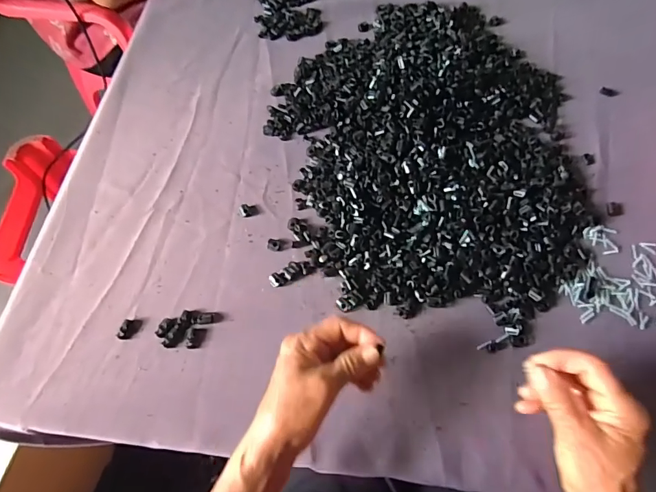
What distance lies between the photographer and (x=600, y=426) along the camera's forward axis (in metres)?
0.297

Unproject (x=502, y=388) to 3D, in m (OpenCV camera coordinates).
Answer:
(0.169, 0.138, 0.399)

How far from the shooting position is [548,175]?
0.482 metres

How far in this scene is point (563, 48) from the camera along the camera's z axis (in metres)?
0.590

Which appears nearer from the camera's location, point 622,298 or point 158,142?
point 622,298

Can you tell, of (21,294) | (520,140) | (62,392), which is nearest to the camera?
(62,392)

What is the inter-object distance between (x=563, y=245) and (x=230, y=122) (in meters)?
0.431

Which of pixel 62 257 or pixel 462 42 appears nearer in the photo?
pixel 62 257

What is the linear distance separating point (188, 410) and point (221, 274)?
0.463 feet

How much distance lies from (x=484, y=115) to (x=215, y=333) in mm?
419

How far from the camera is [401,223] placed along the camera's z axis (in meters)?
0.457

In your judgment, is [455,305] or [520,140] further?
[520,140]

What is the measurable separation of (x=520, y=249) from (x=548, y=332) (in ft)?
0.293

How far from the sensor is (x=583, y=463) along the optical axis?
11.49 inches

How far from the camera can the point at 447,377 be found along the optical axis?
0.405m

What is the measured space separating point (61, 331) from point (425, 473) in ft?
1.289

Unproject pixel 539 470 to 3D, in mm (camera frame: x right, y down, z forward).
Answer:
(190, 202, 370)

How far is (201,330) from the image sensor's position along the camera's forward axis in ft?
1.407

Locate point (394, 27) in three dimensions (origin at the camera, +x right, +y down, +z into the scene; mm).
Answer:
(96, -316, 597)

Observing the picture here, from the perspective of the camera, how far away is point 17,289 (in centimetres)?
45.7

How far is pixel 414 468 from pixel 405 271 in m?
0.185

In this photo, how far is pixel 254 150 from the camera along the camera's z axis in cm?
52.9

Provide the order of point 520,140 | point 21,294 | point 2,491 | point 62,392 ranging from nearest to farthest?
1. point 62,392
2. point 21,294
3. point 520,140
4. point 2,491
